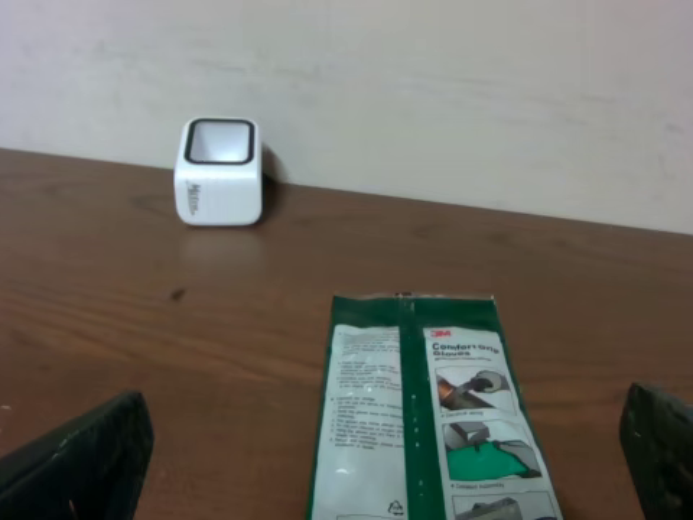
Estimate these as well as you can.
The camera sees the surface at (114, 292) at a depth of 41.0 centimetres.
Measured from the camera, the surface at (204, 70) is 58.5 centimetres away.
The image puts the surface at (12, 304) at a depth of 39.1 centimetres.
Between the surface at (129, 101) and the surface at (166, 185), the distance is 12.5 centimetres.
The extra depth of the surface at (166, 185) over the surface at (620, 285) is 15.1 centimetres.
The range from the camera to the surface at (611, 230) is 56.7 centimetres.
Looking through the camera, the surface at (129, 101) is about 62.5 centimetres away.
